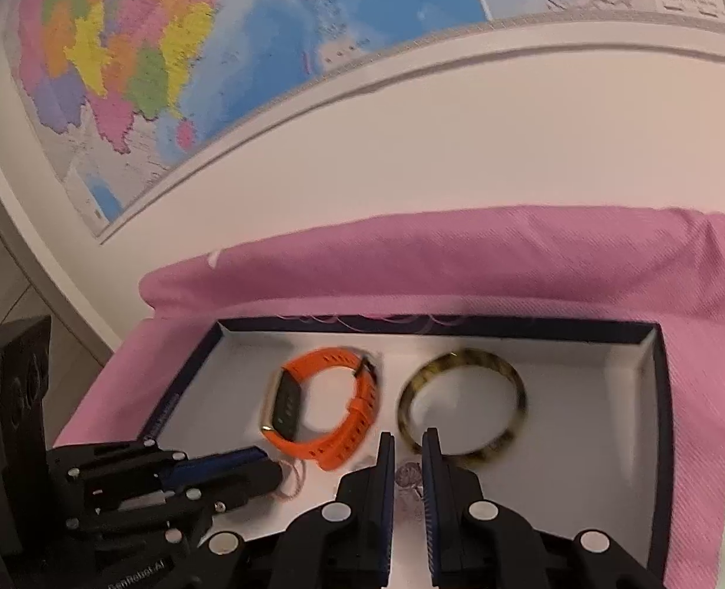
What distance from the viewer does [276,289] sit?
13.40 inches

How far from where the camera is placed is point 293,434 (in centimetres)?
18.4

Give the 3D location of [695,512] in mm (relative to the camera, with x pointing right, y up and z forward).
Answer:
(123, -75, 71)

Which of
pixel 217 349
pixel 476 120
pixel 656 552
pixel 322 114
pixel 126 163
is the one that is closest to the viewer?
pixel 656 552

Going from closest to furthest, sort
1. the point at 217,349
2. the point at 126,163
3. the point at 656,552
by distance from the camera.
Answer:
the point at 656,552, the point at 217,349, the point at 126,163

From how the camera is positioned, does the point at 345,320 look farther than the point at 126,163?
No

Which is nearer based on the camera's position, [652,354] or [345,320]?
[652,354]

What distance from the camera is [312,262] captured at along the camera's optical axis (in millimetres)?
298

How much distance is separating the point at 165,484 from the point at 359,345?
13.3cm

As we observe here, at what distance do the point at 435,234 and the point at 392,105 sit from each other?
0.089 m

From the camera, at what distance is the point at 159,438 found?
22.3cm

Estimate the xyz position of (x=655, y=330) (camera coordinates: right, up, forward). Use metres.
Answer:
(0.118, -0.010, 0.111)

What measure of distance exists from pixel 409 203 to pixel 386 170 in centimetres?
2.8

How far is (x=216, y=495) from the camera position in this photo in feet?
0.437

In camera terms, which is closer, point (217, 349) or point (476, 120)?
point (476, 120)

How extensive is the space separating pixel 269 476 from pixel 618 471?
0.160m

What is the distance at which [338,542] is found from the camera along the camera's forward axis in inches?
2.61

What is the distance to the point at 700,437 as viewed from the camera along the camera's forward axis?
0.294ft

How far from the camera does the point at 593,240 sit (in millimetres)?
170

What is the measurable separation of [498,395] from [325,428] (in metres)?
0.092

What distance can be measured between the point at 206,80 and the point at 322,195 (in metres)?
0.147

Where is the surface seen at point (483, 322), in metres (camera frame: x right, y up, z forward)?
(0.055, -0.012, 0.159)

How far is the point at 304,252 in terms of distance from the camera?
0.986 ft
